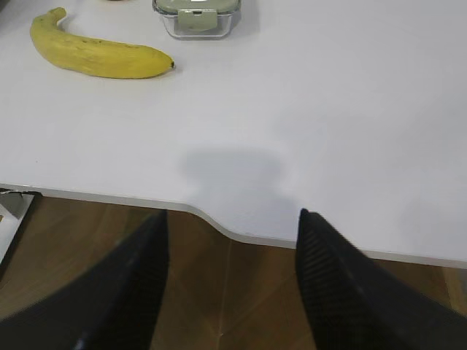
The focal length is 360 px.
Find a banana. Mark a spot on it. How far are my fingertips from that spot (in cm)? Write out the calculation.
Where the fingertips would meet: pixel (231, 236), depth ~ 12.1 cm
Banana: pixel (90, 56), depth ~ 41.1 cm
Ahead = object depth - fingertip depth = 41.1 - 12.1 = 29.0 cm
Right of the fingertips ~ -16.4 cm
Down from the fingertips ~ -14.5 cm
Straight-line distance = sqrt(ahead**2 + right**2 + down**2) = sqrt(29.0**2 + (-16.4)**2 + (-14.5)**2) = 36.3 cm
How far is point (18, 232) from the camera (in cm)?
115.5
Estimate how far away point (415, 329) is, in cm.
6.0
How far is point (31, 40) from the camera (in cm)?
46.7
